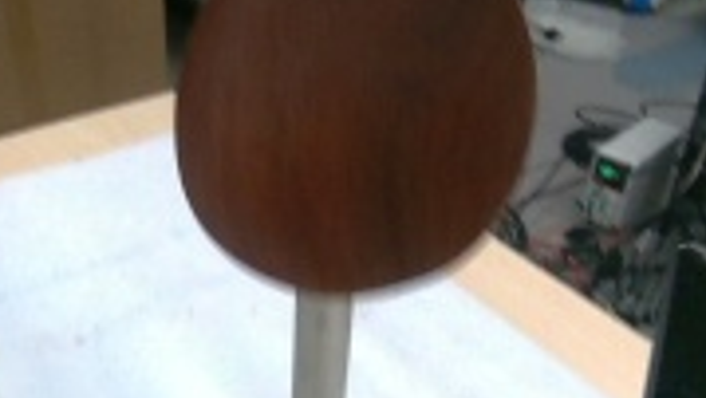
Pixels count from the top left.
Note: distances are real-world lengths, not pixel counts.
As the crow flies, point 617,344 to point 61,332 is 30.5 centimeters.
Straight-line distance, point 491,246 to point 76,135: 34.1 centimeters.
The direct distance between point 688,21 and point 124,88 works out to 173.5 centimeters.
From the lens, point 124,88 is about 214.0 centimeters away.
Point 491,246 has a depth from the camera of 56.5 centimeters.
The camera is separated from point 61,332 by 45.7 centimeters.
